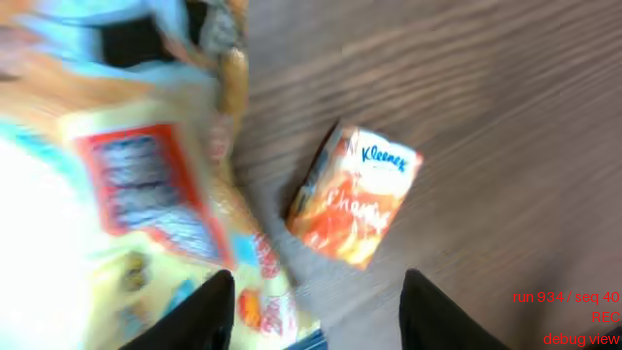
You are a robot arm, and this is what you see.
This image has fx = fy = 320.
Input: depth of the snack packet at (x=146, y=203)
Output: I'd say 11.4 centimetres.
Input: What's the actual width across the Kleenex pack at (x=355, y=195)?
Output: Maybe 5.5 centimetres.
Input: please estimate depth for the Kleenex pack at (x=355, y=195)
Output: It's 17.0 centimetres away.
